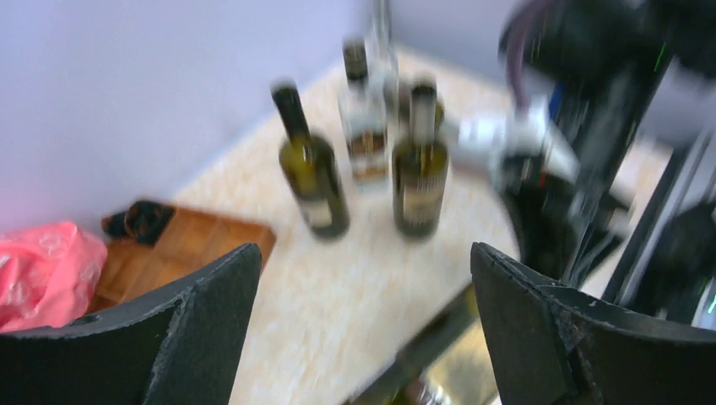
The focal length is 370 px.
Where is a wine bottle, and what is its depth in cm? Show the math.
Location: (306, 156)
Edges: (282, 171), (333, 149)
Size in the image = √((333 − 282)² + (171 − 149)²) = 56 px
True size ≈ 7.1 cm
Distance = focal length × true size ÷ size in the image = 370 × 7.1 ÷ 56 = 46.9 cm
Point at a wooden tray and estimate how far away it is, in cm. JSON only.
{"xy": [200, 236], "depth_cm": 64.2}
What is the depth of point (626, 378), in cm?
6.1
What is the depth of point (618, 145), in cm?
26.0
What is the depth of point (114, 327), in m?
0.06
